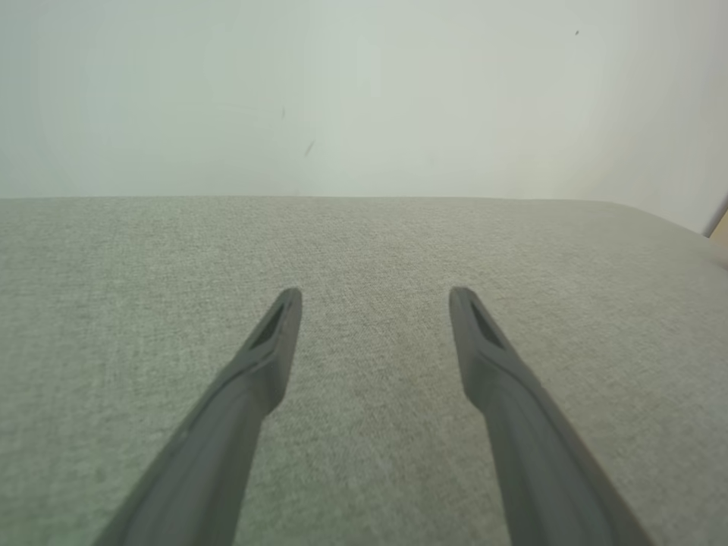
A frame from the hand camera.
Q: Depth reading at point <249, 129>? [inches] Roughly is fine.
A: 16 inches.
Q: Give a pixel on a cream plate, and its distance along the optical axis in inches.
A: I don't see the cream plate anywhere in the frame.
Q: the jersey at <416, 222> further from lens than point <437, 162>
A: I can't see the jersey here.
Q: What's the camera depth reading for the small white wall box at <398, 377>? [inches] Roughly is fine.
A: I can't find the small white wall box in this picture.
Q: Need to know the nearer one: point <640, 105> or the pale wall at <340, 92>.
A: The pale wall at <340, 92>.
